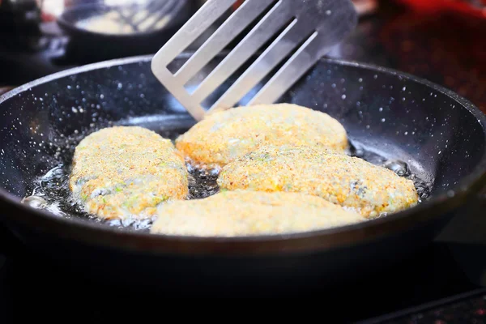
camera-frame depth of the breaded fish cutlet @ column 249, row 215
approximately 40.3cm

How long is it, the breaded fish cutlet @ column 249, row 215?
approximately 11.0cm

